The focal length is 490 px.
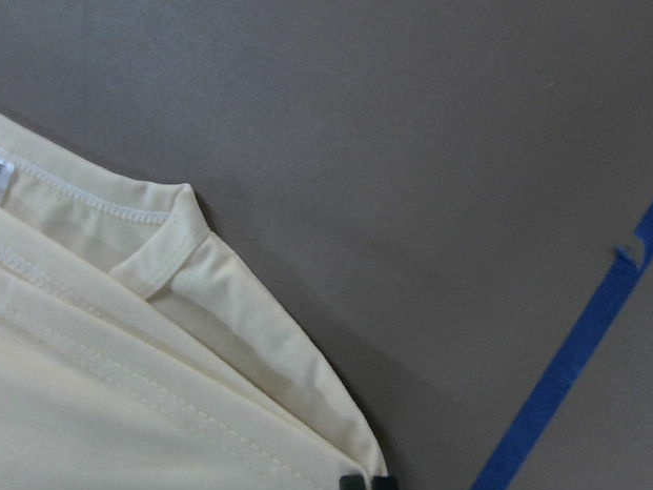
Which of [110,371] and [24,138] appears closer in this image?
[110,371]

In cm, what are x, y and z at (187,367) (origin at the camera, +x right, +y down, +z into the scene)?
(-5.1, 4.5, 17.8)

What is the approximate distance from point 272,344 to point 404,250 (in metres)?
0.061

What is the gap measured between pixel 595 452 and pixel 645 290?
0.060m

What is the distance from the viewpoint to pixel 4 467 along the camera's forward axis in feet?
0.606

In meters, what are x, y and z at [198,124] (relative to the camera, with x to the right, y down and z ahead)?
(-0.052, -0.049, 0.196)

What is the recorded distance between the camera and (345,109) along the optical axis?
0.189 metres

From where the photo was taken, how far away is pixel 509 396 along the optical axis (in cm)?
17.5

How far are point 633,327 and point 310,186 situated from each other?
0.416ft

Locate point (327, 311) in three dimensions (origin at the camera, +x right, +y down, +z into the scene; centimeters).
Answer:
(0.0, 2.5, 18.5)

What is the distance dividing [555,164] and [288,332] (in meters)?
0.116

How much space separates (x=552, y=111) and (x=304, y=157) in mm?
94

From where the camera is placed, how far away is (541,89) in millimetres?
180

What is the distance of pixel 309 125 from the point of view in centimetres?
19.0

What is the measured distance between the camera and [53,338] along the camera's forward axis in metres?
0.185

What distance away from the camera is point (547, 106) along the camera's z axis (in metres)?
0.180

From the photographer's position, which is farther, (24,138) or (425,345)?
(24,138)

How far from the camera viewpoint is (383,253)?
0.184 meters

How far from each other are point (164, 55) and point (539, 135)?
0.151m

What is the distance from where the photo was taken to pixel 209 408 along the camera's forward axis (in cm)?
17.4
